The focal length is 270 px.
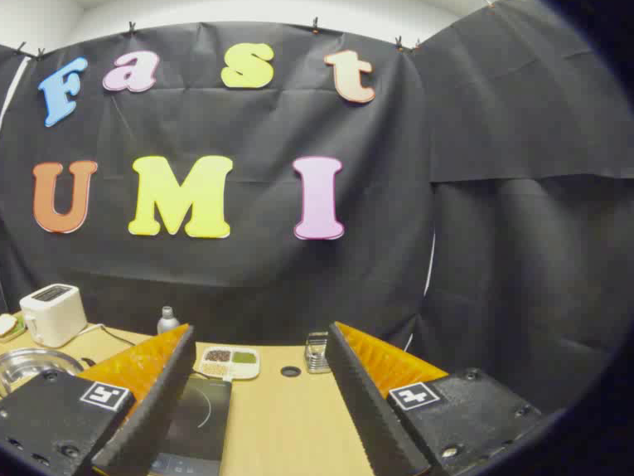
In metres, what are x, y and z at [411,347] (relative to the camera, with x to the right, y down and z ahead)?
(0.405, 0.491, 0.959)

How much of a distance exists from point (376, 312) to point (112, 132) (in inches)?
48.57

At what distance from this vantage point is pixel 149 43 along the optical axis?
708 mm

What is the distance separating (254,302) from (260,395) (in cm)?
38.5

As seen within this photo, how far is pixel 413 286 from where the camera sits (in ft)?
3.104

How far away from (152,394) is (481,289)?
0.877 meters

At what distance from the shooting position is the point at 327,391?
1.817 ft

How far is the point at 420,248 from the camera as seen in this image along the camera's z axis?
938 mm

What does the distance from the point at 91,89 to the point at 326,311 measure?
1.391 metres

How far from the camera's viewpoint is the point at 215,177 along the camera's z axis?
2.677ft

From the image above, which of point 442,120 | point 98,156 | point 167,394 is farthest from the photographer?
point 442,120

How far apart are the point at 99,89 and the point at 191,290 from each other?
1021 mm

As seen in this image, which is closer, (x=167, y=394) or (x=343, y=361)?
(x=167, y=394)

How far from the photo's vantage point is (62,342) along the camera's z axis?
45.4 centimetres

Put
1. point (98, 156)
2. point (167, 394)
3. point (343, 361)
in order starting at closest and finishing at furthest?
point (167, 394) < point (343, 361) < point (98, 156)

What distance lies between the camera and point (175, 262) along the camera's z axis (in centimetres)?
78.1

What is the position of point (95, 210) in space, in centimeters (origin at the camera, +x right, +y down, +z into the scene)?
(-75.5, -10.5, 69.0)

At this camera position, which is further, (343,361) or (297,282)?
(297,282)

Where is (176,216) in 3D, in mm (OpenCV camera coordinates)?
(-454, -77, 783)

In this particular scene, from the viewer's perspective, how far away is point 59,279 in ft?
2.128

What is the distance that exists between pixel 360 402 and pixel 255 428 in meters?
0.488

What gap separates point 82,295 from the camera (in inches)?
26.82

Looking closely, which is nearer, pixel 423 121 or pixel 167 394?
pixel 167 394
